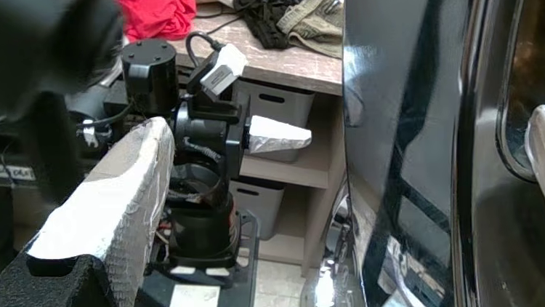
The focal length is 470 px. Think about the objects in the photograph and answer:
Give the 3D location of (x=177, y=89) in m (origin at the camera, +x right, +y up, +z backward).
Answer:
(-0.099, 0.067, -0.508)

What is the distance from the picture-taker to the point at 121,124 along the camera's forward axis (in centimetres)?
52.1

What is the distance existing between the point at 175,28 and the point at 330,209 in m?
0.69

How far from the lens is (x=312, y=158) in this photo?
154.8 centimetres

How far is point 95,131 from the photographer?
0.52m

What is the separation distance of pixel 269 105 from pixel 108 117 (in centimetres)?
86.6

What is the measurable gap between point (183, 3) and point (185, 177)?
898mm

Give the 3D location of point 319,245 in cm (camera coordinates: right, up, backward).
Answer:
(15.9, -30.7, -158.5)

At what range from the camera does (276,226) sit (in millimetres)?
1864

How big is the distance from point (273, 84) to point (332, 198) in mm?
410

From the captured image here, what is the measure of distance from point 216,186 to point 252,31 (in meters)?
0.89

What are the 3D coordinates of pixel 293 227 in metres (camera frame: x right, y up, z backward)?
(0.084, -0.289, -1.873)

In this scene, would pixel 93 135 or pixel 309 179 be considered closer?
pixel 93 135

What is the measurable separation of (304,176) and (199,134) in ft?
3.60

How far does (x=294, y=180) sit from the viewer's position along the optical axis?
155.7cm

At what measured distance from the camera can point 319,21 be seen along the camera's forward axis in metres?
1.35

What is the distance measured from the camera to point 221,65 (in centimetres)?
47.8

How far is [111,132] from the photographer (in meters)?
0.52

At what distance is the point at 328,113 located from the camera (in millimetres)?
1465
